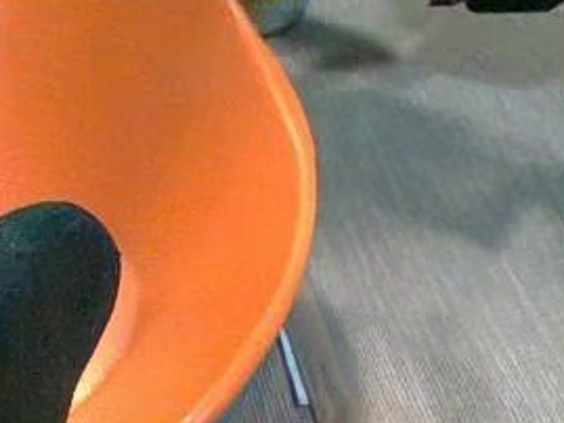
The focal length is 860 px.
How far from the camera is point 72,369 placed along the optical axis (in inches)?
3.52

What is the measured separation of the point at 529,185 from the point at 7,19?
18.3 centimetres

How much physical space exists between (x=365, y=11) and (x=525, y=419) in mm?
213

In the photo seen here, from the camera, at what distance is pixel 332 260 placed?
269mm

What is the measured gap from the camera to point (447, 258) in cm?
26.8

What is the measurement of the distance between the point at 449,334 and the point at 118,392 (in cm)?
9.7

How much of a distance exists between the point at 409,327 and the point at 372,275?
0.023 meters

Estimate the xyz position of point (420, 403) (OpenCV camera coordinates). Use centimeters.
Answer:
(3.7, 5.2, 23.0)

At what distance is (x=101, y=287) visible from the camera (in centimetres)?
9.7

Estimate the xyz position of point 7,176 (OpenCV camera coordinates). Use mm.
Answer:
(-89, -11, 275)

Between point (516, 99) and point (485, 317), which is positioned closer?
point (485, 317)

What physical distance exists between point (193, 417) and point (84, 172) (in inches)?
5.37

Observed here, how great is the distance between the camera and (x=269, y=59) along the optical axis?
0.233 metres

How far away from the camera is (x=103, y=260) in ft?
0.317

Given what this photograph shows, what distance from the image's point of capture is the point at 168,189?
0.248 metres

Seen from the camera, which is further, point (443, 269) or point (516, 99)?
point (516, 99)

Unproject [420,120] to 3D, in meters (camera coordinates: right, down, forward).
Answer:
(0.052, -0.034, 0.320)

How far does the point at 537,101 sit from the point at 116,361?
0.192 meters

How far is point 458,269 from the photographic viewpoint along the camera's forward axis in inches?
10.40

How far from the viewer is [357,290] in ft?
0.853
